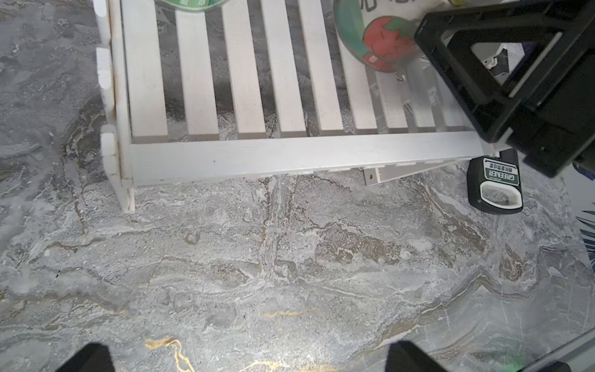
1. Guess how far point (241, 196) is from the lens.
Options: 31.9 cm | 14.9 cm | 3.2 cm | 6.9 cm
31.9 cm
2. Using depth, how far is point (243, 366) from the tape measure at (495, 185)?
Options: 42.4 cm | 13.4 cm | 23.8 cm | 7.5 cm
42.4 cm
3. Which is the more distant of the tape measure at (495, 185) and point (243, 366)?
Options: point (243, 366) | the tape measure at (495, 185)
the tape measure at (495, 185)
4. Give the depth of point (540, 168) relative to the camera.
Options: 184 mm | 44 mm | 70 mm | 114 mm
184 mm
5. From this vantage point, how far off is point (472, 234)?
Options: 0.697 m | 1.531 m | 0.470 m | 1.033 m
0.470 m
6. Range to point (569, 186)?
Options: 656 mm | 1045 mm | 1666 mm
656 mm
